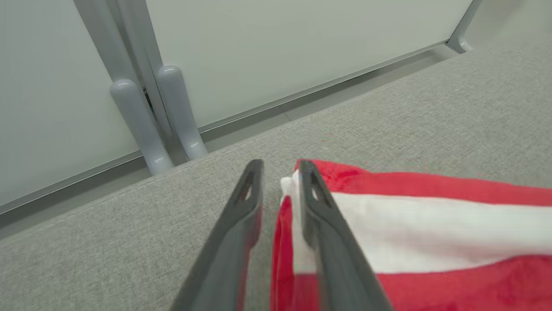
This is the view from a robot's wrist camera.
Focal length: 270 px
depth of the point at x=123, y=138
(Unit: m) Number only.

0.454

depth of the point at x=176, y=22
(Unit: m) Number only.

0.364

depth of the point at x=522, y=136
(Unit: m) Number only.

0.215

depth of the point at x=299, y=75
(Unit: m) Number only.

0.576

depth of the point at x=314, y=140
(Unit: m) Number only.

0.197

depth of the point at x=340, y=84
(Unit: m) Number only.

0.658

